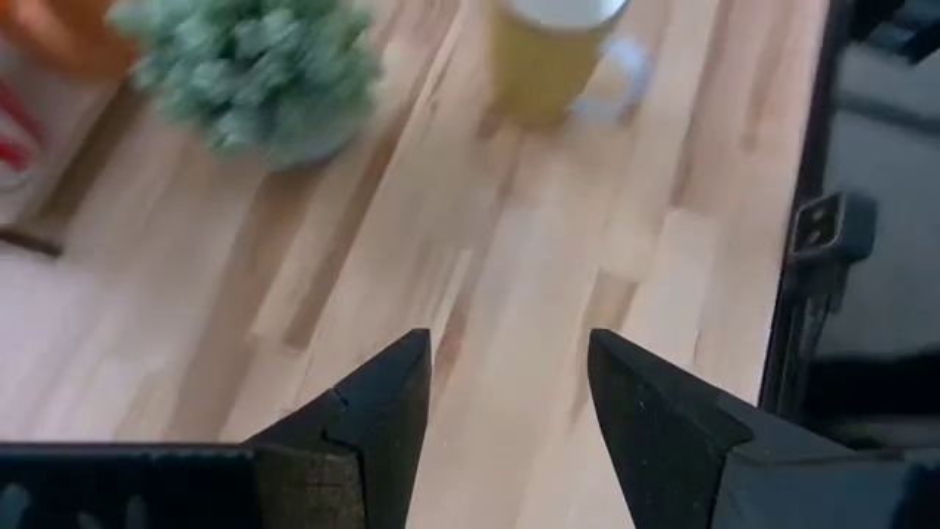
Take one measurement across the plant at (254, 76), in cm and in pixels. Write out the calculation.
True span ~ 14.4 cm
Opposite edges: (132, 76), (376, 76)
Apparent span = 376 - 132 = 244 px
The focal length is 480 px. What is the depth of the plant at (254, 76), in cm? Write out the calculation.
Distance from the camera = focal length * true span / apparent span = 480 * 14.4 / 244 = 28.3 cm
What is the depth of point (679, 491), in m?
0.07
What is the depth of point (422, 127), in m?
0.39
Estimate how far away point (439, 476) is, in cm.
31.8
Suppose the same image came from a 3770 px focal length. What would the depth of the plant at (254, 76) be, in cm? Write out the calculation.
Distance from the camera = focal length * true span / apparent span = 3770 * 14.4 / 244 = 222.5 cm
